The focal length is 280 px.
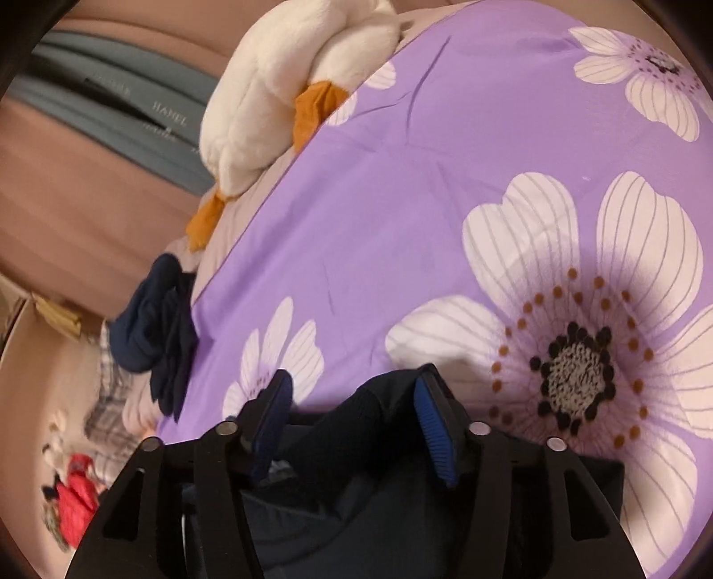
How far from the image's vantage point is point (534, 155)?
0.141m

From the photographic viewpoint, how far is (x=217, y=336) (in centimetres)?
44.6

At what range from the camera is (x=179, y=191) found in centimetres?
87.9

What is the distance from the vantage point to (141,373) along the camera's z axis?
0.535 metres

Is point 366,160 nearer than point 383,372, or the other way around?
point 383,372

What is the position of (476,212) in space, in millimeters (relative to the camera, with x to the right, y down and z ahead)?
(83, -63, 167)

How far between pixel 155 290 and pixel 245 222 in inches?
10.64

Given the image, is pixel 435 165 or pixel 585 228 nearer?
pixel 585 228

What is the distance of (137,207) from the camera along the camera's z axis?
2.769 feet

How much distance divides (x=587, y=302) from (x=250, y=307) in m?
0.392

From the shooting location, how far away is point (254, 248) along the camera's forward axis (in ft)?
1.211

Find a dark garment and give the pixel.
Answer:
(356, 445)

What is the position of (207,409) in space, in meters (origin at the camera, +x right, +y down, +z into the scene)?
(-0.252, 0.179, 0.396)

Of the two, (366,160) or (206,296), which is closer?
(366,160)

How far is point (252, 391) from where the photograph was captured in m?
0.300

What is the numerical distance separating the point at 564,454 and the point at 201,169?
1.181m

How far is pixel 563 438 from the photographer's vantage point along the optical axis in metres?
0.087

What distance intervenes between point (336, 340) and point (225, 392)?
0.239 metres
